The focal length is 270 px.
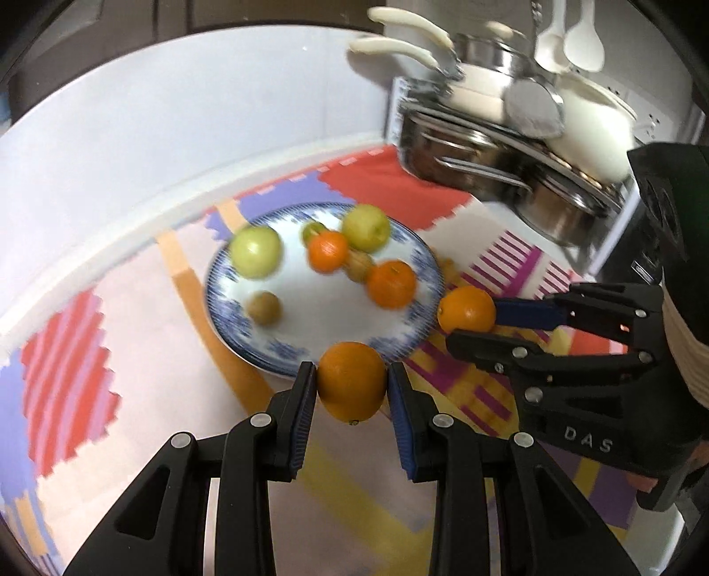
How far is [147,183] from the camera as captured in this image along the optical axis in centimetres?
23.1

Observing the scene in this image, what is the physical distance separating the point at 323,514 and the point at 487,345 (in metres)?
0.14

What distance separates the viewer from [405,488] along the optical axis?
5.52 inches

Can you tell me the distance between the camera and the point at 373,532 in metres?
0.12

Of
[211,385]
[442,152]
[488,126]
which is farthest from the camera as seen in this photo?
[442,152]

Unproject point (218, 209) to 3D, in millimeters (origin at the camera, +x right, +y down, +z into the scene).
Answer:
(-169, -116, 304)

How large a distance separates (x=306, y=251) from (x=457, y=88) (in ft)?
1.10

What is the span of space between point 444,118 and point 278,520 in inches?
19.22

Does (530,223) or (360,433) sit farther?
(530,223)

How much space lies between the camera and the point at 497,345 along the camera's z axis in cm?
12.2

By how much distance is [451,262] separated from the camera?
0.922 ft

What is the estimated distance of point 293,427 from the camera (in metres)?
0.07

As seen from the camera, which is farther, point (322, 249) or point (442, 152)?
point (442, 152)

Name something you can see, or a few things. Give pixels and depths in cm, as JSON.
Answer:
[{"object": "pans", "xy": [479, 173], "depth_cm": 31.0}]

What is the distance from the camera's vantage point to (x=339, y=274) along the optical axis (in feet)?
0.83

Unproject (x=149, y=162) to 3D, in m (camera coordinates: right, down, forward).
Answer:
(-0.229, -0.158, 0.217)

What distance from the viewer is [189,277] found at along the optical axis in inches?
9.67

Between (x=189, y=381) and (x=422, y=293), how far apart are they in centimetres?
20.7
